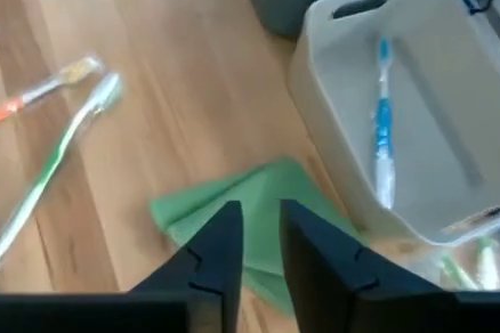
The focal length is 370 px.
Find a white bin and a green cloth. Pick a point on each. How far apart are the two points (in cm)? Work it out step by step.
White bin: pixel (473, 159), depth ≈ 32.7 cm
Green cloth: pixel (277, 181), depth ≈ 29.9 cm
Gap across the image ≈ 18.0 cm
Depth gap = 32.7 − 29.9 = 2.8 cm
Total distance = √(gap across the image² + depth gap²) = √(18.0² + 2.8²) = 18.2 cm
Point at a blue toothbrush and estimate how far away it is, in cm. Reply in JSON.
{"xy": [385, 148], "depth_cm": 32.2}
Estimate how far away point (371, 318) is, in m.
0.05
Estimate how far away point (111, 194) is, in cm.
28.7
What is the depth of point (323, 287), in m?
0.07
